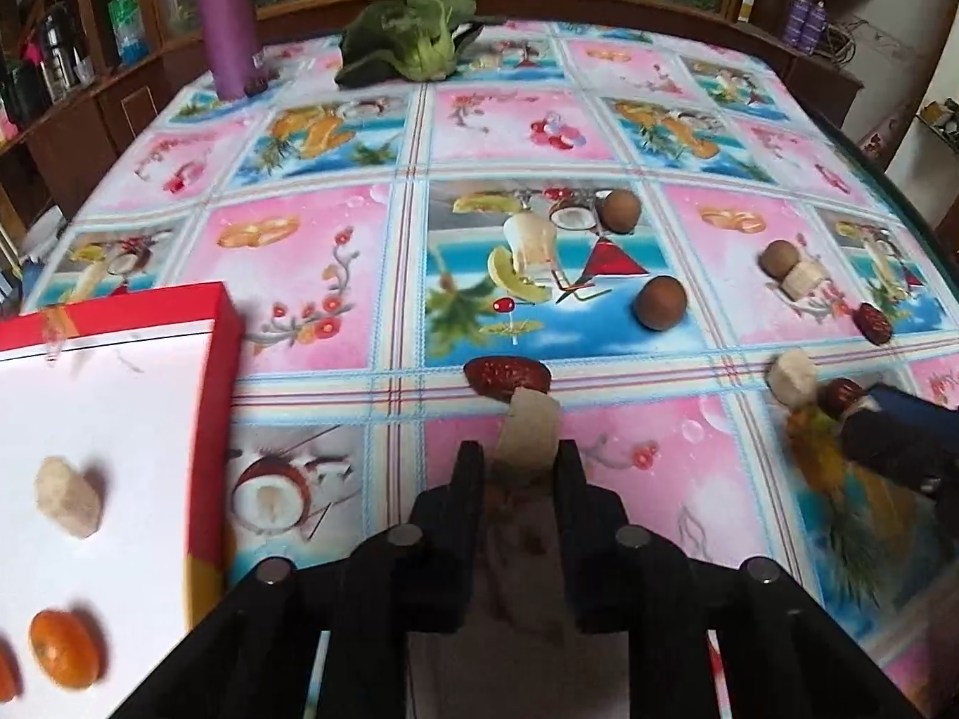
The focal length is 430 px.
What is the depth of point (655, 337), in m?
0.185
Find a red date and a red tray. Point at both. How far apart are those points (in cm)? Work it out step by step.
Red date: pixel (507, 374), depth ≈ 15.4 cm
Red tray: pixel (217, 390), depth ≈ 13.5 cm
Offset in the image plane ≈ 11.0 cm
Depth offset = 15.4 − 13.5 = 1.9 cm
Total distance = √(offset in the image plane² + depth offset²) = √(11.0² + 1.9²) = 11.2 cm
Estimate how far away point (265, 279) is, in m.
0.189
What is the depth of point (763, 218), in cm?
25.1
